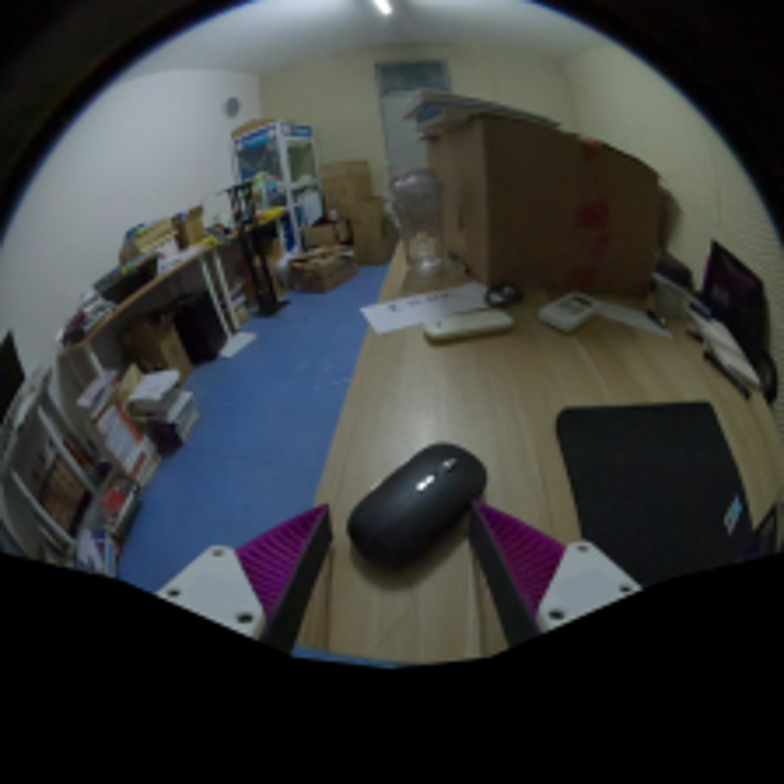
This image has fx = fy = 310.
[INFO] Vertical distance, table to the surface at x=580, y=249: 8.9 cm
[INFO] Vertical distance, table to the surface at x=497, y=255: 6.7 cm
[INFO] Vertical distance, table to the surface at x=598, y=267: 5.7 cm
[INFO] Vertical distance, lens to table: 19.5 cm
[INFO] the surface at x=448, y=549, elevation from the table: 0.0 cm
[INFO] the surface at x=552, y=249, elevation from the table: 8.3 cm
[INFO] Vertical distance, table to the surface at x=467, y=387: 0.0 cm
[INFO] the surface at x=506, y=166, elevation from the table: 21.9 cm
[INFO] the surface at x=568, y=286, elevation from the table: 1.5 cm
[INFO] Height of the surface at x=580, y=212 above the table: 15.8 cm
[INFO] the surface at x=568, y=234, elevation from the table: 11.4 cm
